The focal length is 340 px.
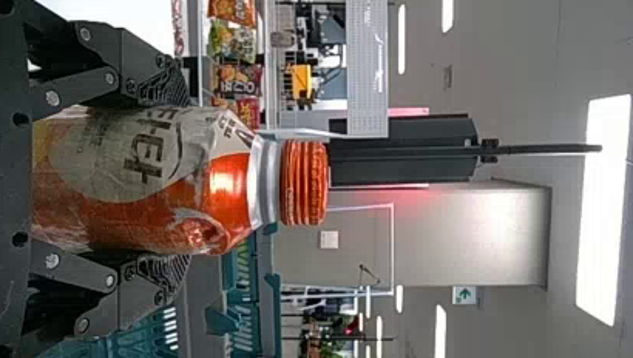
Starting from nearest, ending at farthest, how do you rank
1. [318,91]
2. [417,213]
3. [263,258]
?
[263,258] → [417,213] → [318,91]

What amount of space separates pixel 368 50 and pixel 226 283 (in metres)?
1.46

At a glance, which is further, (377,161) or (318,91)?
(318,91)

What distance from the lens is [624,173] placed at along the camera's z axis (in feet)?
5.58

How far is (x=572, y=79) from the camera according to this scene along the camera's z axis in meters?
2.15

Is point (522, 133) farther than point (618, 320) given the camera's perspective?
Yes

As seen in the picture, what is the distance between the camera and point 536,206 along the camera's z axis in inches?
92.07

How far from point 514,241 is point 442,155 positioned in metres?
1.26

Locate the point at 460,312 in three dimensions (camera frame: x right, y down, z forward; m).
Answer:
(1.638, 1.519, 3.798)

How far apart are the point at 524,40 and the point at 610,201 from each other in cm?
152.1

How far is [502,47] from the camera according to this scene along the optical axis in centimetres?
299.4

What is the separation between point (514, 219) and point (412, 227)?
71.0cm

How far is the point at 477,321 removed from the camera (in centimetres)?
342.2

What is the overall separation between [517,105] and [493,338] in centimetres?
212.0

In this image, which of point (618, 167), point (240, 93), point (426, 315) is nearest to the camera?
point (240, 93)

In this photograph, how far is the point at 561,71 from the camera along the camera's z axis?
2.26 metres

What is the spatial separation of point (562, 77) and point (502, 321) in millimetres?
2068

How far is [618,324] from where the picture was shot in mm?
1781

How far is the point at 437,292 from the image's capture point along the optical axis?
4.53 metres

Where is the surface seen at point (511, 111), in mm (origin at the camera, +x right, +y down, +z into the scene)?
(1660, -572, 2849)

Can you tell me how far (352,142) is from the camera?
1.60 meters

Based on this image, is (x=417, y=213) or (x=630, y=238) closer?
(x=630, y=238)

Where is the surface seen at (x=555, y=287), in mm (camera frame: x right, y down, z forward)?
(1624, 743, 2278)
